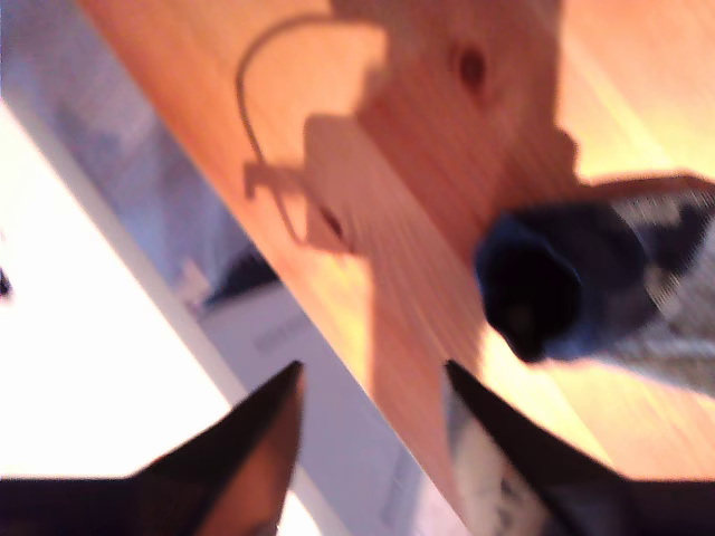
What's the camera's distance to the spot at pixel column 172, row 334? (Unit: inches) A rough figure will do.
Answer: 12 in.
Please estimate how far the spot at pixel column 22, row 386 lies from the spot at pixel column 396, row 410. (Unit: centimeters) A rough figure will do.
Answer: 27 cm.
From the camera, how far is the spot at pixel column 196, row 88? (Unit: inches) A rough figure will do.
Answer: 11 in.
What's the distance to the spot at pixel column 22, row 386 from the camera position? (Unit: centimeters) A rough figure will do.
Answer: 36 cm.
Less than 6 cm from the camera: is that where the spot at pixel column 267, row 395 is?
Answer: No.
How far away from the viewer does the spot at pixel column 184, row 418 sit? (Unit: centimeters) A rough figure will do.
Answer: 32 cm.
